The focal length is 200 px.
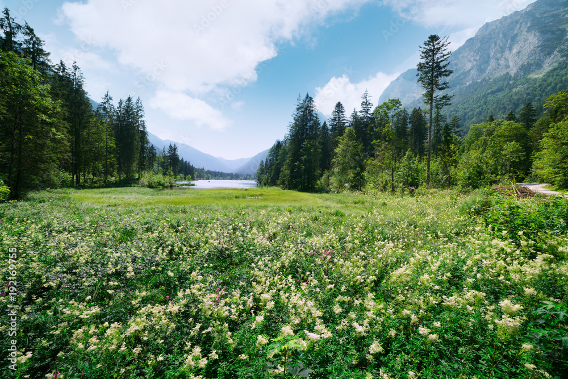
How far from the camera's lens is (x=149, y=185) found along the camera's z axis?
49.8 meters

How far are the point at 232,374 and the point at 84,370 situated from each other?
1926 millimetres

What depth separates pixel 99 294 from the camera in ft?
15.0

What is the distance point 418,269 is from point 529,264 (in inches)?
87.4

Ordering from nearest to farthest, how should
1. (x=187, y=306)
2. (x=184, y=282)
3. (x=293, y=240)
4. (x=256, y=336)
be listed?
(x=256, y=336) → (x=187, y=306) → (x=184, y=282) → (x=293, y=240)

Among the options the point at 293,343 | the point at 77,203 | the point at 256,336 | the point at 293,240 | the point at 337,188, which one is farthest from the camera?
the point at 337,188

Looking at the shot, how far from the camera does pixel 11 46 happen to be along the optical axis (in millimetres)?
23344

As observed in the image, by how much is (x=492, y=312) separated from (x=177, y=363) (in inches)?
200

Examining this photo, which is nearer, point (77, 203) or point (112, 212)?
point (112, 212)

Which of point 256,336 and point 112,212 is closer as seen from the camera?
point 256,336

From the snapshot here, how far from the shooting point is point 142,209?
1360 centimetres

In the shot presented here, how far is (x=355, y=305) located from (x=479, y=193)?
14004mm

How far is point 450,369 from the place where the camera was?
2.67 m

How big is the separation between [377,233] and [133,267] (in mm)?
9196

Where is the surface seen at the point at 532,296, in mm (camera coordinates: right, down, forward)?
(4544, 1953, 3643)

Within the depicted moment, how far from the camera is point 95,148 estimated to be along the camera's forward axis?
41.4 meters

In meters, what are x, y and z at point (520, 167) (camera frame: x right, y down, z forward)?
(48.21, -4.40, 40.59)

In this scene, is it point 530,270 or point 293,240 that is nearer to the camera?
point 530,270

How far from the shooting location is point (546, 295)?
3662 millimetres

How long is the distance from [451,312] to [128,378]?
531 cm

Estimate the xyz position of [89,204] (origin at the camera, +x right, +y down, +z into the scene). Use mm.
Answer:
(-14581, 1149, 14930)

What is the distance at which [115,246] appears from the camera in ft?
21.3

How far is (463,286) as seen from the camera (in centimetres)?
470
